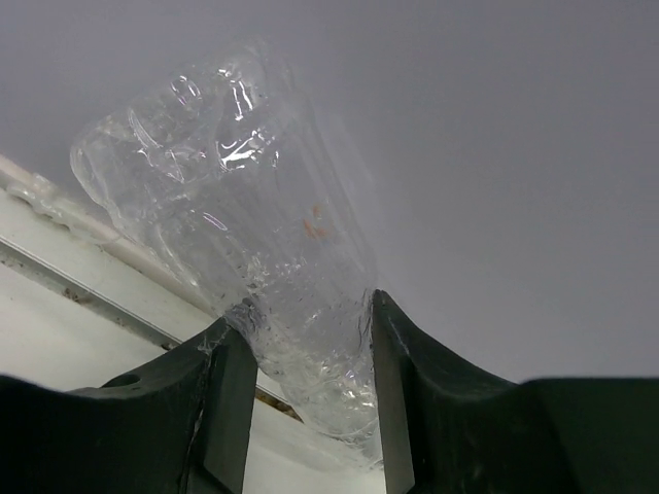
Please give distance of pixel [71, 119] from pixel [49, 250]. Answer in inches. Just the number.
2.1

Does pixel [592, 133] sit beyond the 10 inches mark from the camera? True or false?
False

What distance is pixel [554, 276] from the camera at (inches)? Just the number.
6.3

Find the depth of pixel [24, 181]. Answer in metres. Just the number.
0.168

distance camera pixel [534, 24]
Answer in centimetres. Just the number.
10.8

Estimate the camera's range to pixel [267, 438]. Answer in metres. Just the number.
0.177

